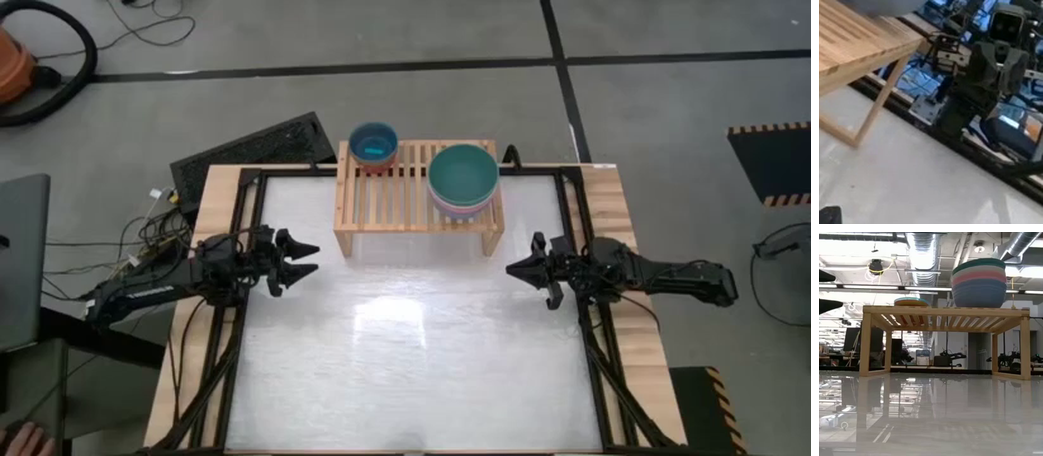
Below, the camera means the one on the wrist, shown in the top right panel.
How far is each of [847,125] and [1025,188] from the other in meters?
0.393

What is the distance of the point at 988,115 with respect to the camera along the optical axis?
0.760 m

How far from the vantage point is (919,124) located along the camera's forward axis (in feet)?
2.574

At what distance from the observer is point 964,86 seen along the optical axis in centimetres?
73.7

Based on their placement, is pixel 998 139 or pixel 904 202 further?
pixel 998 139

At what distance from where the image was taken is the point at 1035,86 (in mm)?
602

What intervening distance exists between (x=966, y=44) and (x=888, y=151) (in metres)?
0.196

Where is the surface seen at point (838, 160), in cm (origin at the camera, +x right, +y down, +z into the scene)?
(-11.5, 6.1, 49.7)

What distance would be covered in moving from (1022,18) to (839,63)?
44.2cm

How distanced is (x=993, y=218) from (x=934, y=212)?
13.0cm

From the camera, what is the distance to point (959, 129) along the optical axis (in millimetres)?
779

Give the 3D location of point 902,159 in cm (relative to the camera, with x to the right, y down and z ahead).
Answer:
(-4.4, 7.3, 61.2)

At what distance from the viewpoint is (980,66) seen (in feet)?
1.902

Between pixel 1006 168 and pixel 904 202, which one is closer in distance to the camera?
pixel 904 202

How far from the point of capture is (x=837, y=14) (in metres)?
0.326

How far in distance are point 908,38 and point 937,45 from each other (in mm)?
169

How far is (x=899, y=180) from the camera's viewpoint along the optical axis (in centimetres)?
53.9

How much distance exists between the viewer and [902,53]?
1.315 feet

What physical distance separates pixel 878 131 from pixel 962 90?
180 mm

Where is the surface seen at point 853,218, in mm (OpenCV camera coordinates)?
(-79, 108, 400)

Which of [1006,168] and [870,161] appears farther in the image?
[1006,168]
